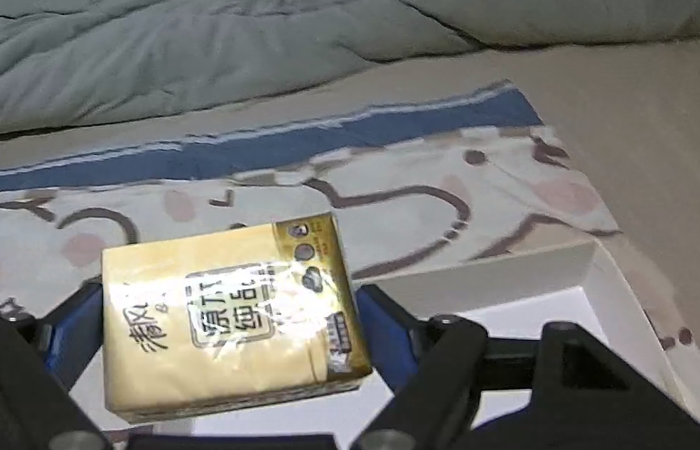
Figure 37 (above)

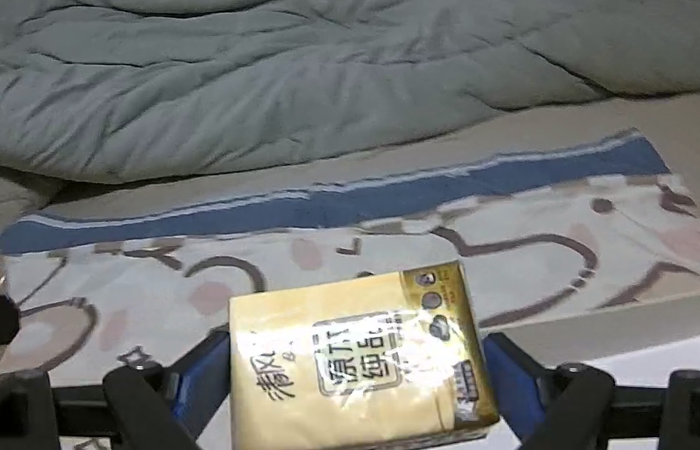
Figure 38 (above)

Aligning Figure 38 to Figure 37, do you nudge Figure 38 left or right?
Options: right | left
left
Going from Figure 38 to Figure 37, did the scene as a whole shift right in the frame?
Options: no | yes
no
